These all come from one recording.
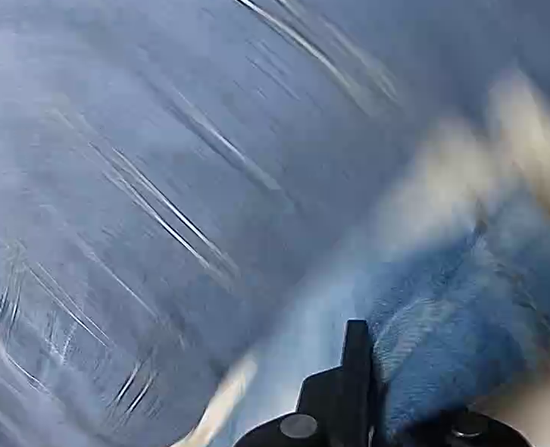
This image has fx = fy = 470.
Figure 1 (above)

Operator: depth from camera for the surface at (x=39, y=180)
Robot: The depth is 0.35 m.
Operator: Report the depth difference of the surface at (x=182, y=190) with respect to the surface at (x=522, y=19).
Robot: The surface at (x=182, y=190) sits 0.11 m further back.
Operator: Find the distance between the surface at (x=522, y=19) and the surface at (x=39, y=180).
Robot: Straight line: 0.37 m.
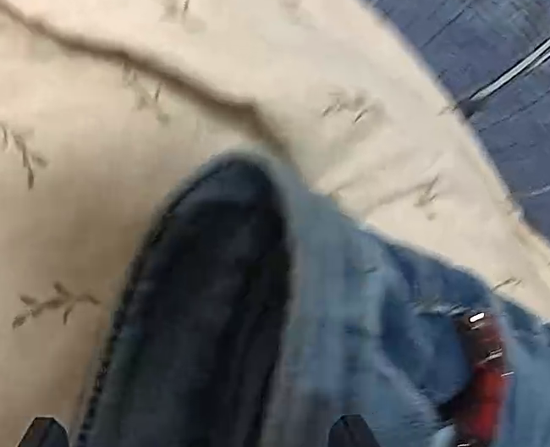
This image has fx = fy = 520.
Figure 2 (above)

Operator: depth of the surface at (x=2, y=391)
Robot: Looks like 0.10 m.
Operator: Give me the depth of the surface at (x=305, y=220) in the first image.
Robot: 0.30 m from the camera.
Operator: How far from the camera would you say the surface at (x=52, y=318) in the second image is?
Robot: Its depth is about 0.12 m.
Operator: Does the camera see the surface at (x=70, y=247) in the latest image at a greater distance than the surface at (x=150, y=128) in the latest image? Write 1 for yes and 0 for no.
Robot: 0
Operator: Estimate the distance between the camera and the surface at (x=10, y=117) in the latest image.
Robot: 0.13 m.
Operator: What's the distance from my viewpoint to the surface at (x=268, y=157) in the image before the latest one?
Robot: 0.29 m or so.
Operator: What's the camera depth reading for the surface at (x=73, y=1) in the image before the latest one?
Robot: Around 0.28 m.
